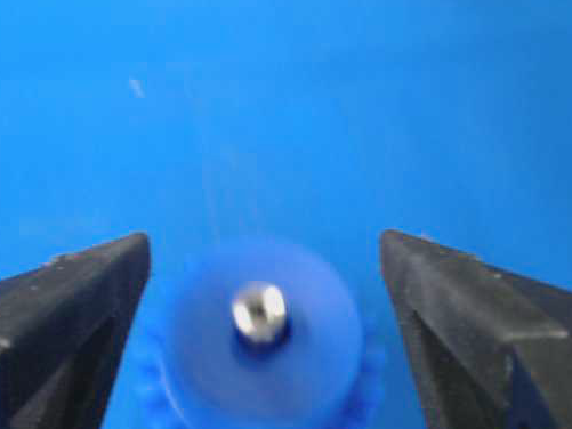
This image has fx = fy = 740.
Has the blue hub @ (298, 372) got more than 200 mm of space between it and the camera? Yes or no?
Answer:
no
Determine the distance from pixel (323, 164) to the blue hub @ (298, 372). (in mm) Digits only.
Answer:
102
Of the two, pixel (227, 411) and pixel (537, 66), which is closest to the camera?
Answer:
pixel (227, 411)
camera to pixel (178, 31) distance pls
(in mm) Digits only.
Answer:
287
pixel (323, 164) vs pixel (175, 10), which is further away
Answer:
pixel (175, 10)
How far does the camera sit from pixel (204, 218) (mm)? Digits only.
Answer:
239
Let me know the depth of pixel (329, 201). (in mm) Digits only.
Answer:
246
